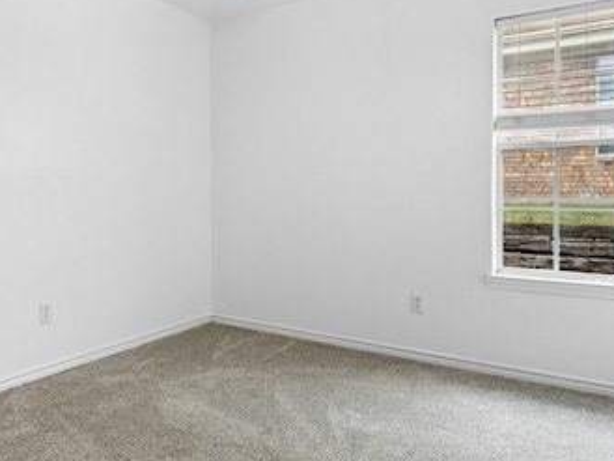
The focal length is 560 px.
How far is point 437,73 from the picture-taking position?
352cm

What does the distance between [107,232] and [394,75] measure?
2.11 meters

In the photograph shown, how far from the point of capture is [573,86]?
330 cm

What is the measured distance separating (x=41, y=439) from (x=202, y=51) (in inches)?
119

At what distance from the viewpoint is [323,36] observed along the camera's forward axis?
12.6ft

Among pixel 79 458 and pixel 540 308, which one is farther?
pixel 540 308

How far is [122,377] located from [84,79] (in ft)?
5.93

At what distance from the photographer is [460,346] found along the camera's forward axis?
358 centimetres

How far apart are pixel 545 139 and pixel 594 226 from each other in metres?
0.54

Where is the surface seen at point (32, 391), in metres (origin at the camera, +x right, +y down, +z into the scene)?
(-1.46, 0.86, 2.80)

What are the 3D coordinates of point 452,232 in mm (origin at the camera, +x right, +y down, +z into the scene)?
(856, 4, 3558)

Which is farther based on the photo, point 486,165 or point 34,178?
point 486,165

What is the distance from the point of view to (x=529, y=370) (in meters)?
3.41

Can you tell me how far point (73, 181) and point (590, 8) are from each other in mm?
3047

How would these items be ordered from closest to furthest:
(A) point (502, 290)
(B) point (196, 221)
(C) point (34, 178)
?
(C) point (34, 178), (A) point (502, 290), (B) point (196, 221)

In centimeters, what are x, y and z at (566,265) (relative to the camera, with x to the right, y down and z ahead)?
(142, 19, 339)

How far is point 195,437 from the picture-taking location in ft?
7.89

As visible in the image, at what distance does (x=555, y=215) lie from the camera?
3.39 meters

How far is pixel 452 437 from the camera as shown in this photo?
2.59 meters

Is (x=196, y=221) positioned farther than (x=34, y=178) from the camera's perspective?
Yes

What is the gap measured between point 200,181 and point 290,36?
1279 millimetres

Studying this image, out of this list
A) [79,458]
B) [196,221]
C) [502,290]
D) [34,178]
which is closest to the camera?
[79,458]

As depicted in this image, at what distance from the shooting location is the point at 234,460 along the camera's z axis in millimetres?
2236
